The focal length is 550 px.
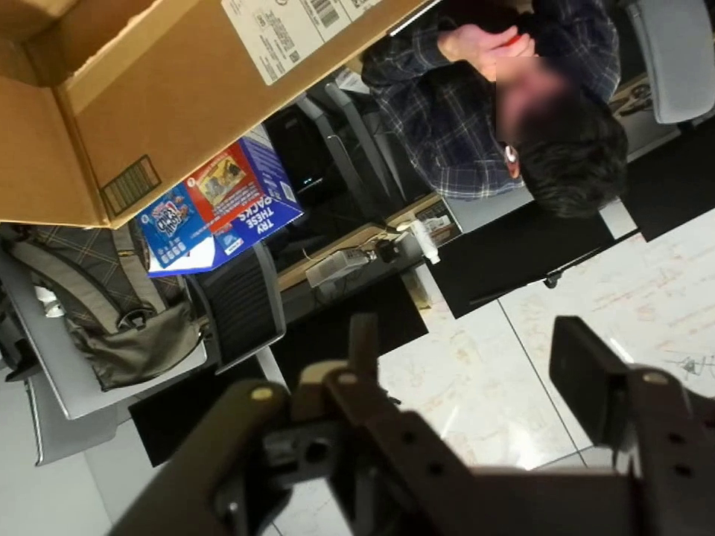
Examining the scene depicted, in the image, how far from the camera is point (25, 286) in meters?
1.435

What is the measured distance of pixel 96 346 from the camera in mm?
1542

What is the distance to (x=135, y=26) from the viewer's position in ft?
1.912

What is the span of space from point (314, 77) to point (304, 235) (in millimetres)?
1814

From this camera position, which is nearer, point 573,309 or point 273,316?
point 273,316

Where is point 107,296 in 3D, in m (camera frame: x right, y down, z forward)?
(-0.675, 0.078, 1.490)

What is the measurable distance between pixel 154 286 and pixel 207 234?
0.770 m

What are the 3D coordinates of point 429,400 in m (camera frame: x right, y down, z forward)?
(0.355, 0.653, 2.684)

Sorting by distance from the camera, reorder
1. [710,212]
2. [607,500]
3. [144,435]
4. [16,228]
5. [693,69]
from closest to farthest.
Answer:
[607,500]
[16,228]
[693,69]
[710,212]
[144,435]

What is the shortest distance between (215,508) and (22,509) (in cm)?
363.6

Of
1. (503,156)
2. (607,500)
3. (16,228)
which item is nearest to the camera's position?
(607,500)

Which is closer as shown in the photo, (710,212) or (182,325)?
(182,325)

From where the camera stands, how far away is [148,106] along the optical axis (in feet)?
1.922

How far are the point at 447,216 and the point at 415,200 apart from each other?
0.258 m

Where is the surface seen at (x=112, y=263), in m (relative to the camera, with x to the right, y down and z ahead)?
(-0.657, -0.011, 1.478)

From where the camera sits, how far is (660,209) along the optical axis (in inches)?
90.36

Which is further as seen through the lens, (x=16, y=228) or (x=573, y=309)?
(x=573, y=309)

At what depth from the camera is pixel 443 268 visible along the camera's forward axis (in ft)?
8.262

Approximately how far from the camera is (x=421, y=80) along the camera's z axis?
1.174 metres

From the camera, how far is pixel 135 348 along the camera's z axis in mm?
1577

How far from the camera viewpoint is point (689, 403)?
0.114 meters

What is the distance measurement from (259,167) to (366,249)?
67.25 inches

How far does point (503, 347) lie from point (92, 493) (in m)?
2.614
